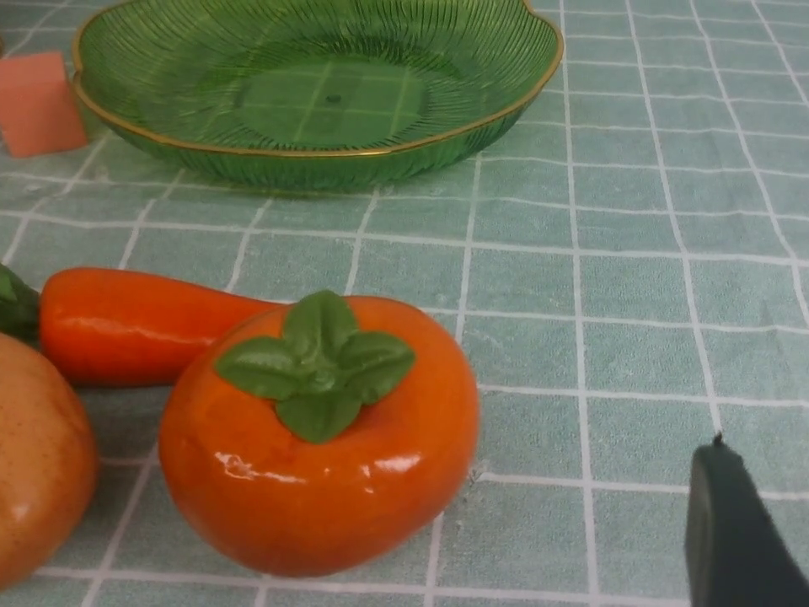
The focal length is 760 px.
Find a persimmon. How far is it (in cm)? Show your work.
Location: (319, 446)
Endpoints: (177, 506), (467, 361)
Size in the image = √((467 - 177)² + (506 - 361)²) = 324 px
Actual size ≈ 8.8 cm
Depth = focal length × actual size / size in the image = 760 × 8.8 / 324 = 20.6 cm
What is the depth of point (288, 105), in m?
0.424
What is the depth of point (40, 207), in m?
0.350
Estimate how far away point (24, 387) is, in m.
0.211
